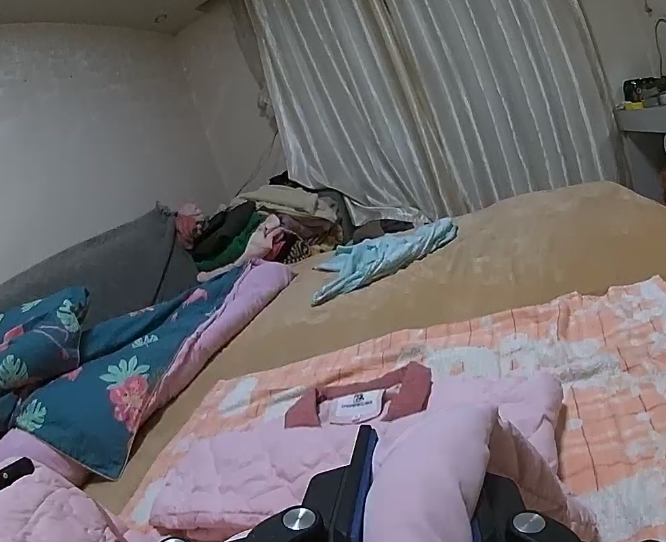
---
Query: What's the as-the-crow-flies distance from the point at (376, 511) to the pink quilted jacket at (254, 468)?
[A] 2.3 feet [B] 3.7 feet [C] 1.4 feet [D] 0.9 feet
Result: [C]
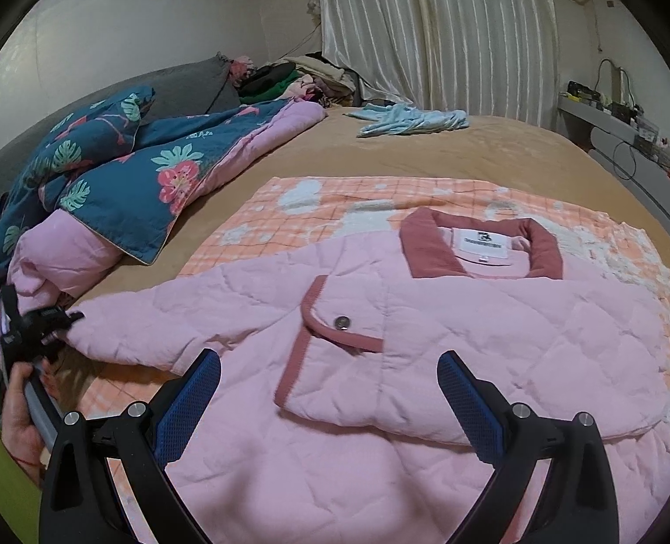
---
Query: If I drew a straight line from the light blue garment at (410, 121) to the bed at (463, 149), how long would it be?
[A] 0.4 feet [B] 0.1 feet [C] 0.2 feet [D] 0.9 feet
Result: [D]
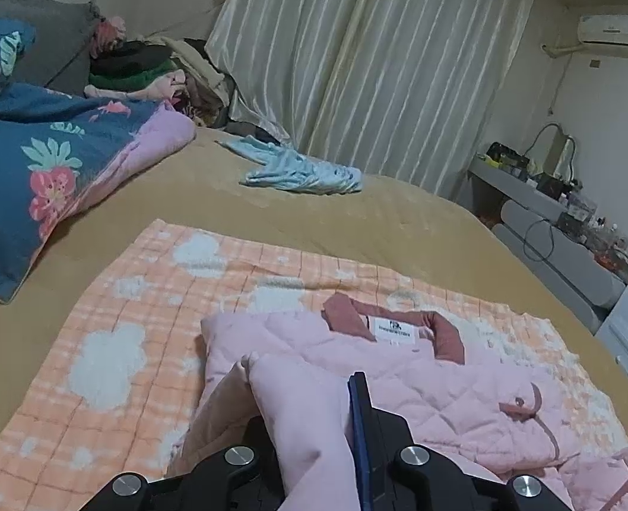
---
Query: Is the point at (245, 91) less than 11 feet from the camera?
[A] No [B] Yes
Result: [B]
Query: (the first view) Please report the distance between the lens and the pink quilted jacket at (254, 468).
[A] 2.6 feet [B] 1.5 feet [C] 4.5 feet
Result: [B]
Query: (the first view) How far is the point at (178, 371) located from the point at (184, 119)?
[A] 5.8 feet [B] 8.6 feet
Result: [B]
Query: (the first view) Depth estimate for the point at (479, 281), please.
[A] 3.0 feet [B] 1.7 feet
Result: [A]
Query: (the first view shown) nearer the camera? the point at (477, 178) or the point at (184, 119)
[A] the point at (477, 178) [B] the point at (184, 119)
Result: [A]
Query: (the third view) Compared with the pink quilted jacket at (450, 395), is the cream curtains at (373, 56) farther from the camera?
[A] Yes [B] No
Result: [A]
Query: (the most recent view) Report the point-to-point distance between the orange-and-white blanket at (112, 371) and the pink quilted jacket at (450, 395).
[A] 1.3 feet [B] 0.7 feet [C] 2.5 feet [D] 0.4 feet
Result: [A]
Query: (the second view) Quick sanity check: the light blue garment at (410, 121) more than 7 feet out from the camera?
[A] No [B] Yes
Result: [A]
